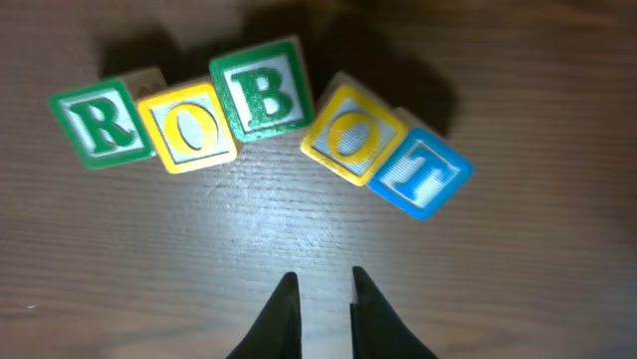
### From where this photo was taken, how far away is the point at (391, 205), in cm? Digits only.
16

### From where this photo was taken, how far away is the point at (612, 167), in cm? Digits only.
15

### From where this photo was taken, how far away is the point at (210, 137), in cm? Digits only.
12

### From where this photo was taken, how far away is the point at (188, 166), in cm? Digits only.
12

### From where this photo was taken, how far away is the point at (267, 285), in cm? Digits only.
19

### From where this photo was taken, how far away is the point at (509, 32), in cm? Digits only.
13

